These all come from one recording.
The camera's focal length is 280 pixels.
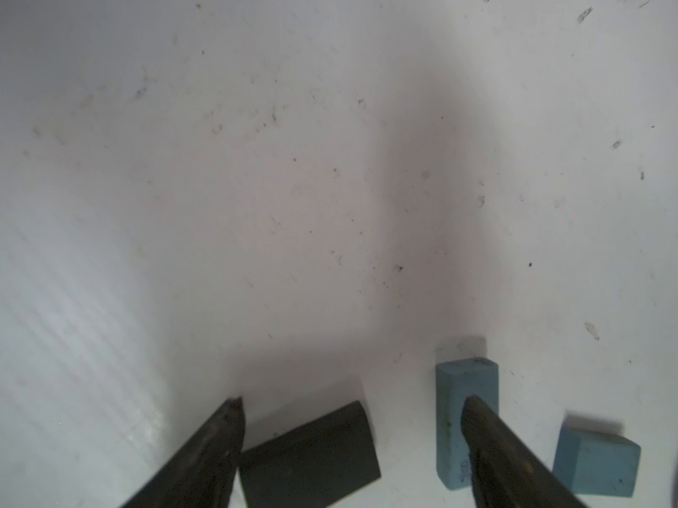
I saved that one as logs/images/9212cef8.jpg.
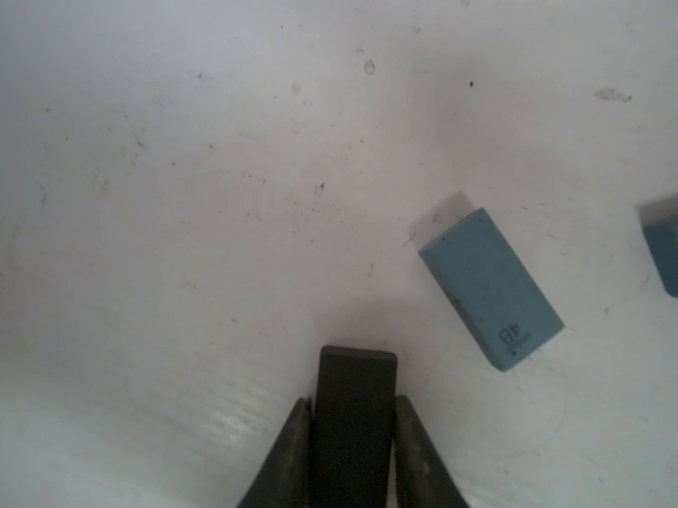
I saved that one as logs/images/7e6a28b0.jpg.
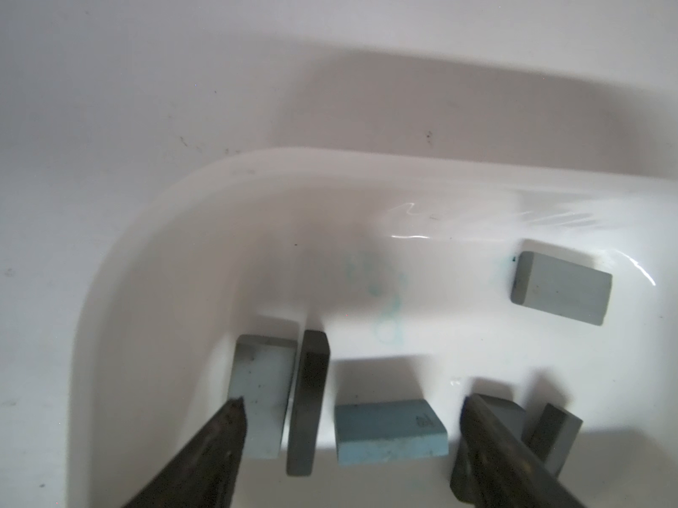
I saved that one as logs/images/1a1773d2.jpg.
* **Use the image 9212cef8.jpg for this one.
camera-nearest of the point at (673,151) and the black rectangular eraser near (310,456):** the black rectangular eraser near (310,456)
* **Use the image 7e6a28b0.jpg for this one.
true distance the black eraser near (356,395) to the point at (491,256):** 6.0 cm
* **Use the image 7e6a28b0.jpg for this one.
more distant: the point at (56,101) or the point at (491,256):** the point at (56,101)
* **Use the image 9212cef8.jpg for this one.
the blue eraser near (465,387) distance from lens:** 11.2 cm
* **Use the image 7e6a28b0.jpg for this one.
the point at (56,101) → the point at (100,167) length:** 3.0 cm
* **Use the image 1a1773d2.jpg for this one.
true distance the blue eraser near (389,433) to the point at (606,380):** 12.3 cm
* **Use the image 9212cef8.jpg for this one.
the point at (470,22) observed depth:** 11.8 cm
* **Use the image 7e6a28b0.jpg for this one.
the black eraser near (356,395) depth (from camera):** 9.0 cm
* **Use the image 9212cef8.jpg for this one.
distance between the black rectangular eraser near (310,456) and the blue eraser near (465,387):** 6.3 cm
